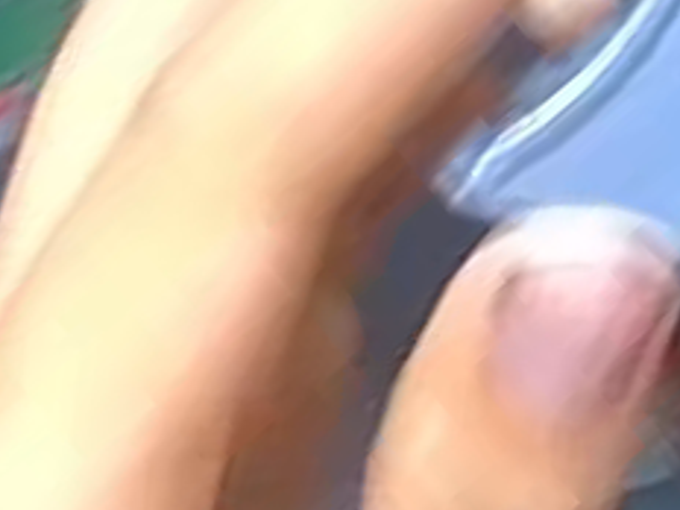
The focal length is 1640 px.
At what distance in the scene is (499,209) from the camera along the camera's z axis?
12.2 cm

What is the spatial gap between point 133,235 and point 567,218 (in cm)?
3.2

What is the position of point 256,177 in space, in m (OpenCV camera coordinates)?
(-0.006, -0.006, 0.119)

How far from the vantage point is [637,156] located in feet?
0.408

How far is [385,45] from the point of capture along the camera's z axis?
0.117 m

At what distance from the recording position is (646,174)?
125 mm

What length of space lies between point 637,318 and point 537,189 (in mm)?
12

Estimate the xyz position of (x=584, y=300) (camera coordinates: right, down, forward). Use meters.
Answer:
(0.018, 0.003, 0.121)

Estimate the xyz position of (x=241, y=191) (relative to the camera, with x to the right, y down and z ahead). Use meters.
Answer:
(-0.007, -0.005, 0.119)

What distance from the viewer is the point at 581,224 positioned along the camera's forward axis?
122 millimetres

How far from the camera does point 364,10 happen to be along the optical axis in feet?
0.382

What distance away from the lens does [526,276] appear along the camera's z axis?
12.2 centimetres

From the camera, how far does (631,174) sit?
0.124 meters

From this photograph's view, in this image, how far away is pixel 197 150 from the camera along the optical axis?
4.71 inches
